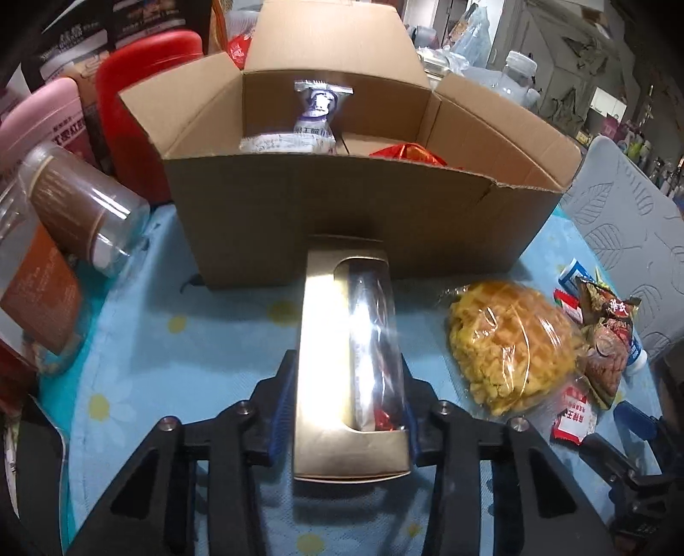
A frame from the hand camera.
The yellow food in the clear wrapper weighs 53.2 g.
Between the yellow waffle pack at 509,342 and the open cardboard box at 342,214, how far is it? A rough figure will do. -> 11 cm.
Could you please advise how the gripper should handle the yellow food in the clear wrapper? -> Grip it gently to avoid crushing.
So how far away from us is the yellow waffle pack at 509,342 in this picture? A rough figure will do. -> 12 cm.
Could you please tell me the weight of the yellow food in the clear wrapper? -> The yellow food in the clear wrapper weighs 53.2 g.
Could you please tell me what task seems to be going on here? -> The gripper seems to be packing items into an open cardboard box.
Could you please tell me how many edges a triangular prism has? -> Nine edges.
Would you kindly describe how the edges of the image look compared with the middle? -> The view has wide-angle distortion, and its corners are darkened.
